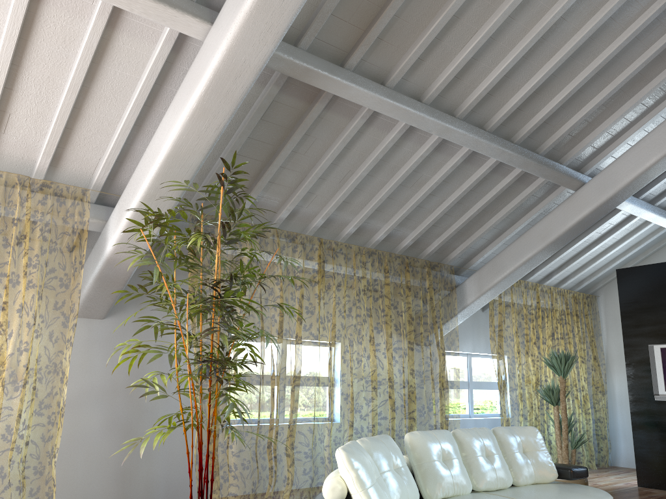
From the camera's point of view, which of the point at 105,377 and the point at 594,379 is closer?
the point at 105,377

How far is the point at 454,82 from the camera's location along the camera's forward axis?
15.9 feet

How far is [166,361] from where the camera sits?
5.59 metres

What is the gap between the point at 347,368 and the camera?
1052 cm

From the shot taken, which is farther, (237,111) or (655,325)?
(655,325)

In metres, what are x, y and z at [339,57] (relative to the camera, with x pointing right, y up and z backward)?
(0.05, 1.45, -4.34)

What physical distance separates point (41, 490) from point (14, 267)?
12.0 ft

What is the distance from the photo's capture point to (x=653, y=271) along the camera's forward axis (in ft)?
23.0

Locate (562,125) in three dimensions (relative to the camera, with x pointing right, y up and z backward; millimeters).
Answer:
(2277, 1227, -5712)

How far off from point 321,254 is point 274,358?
20.4 ft

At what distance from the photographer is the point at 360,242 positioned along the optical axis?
6433 millimetres

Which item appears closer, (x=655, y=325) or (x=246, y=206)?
(x=246, y=206)

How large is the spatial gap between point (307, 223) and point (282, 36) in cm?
268

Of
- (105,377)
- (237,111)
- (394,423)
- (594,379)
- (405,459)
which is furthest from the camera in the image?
(594,379)

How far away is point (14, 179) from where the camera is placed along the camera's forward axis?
412 inches

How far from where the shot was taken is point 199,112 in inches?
145

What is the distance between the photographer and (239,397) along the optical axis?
960 centimetres

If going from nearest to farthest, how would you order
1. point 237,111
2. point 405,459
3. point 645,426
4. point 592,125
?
point 405,459
point 237,111
point 592,125
point 645,426

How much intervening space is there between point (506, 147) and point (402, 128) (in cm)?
108

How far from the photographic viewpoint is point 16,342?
9.26m

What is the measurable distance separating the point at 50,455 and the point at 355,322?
16.9ft

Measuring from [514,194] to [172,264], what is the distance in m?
3.80

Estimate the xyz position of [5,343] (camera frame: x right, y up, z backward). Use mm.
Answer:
(-7944, -2280, -13991)
